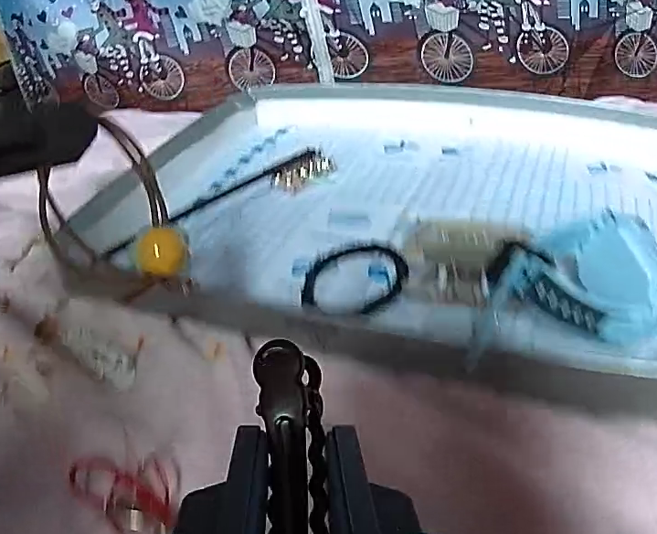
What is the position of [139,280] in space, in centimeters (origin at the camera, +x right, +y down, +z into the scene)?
(-9.5, 0.6, 27.1)

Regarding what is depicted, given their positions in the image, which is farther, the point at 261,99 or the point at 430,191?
the point at 261,99

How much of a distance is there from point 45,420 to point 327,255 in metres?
0.169

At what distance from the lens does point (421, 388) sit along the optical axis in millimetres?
219

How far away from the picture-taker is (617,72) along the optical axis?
88.5cm

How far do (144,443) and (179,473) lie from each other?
25mm

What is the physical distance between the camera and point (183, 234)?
1.150ft

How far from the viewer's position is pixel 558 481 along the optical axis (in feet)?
0.570

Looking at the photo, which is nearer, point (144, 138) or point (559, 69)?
point (144, 138)

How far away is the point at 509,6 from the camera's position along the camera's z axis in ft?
2.784

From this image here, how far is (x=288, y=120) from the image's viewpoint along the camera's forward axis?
0.470m

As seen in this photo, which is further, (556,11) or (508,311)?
(556,11)

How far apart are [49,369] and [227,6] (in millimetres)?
880

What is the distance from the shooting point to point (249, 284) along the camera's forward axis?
0.976ft

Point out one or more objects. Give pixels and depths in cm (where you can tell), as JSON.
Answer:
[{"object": "black hair tie", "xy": [358, 282]}, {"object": "yellow bead", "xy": [162, 250], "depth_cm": 28.2}, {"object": "blue watch", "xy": [605, 277], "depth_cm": 20.8}, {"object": "red trinket", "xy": [130, 487], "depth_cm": 20.4}, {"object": "black wavy hair clip", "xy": [294, 469], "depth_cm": 10.1}]

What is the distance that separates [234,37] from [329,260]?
0.837 m

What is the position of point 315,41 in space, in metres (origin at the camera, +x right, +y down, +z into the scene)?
(-0.019, -0.410, 0.965)

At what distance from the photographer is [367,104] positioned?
0.435 meters
